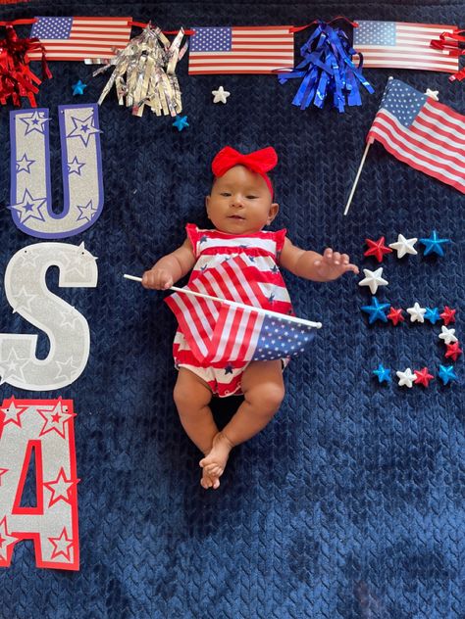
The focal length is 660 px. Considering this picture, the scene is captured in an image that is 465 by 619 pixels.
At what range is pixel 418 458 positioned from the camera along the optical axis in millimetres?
1277

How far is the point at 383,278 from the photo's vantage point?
1.36 m

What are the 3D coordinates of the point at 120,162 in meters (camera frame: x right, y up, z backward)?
(-0.25, 0.32, -1.45)

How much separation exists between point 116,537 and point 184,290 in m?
0.49

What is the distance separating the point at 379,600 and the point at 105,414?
625 millimetres

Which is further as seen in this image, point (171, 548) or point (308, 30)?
point (308, 30)

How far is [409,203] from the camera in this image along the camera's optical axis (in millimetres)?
1401

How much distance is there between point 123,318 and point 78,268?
147 millimetres

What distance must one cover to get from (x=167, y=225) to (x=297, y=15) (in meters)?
0.57

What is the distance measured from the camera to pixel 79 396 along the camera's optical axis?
1.34m

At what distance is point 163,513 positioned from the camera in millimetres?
1262

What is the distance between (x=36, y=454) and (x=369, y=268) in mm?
771

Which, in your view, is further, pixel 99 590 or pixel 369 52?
pixel 369 52

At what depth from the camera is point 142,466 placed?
4.24ft

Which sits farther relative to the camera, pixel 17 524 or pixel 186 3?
pixel 186 3

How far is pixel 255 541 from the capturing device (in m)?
1.24

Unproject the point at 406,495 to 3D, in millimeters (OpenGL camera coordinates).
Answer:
(332, -355, -1259)

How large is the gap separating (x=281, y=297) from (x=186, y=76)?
1.89ft

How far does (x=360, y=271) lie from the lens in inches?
53.7

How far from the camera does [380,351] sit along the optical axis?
1331 mm

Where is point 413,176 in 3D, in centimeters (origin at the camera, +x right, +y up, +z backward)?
(39, 28, -141)
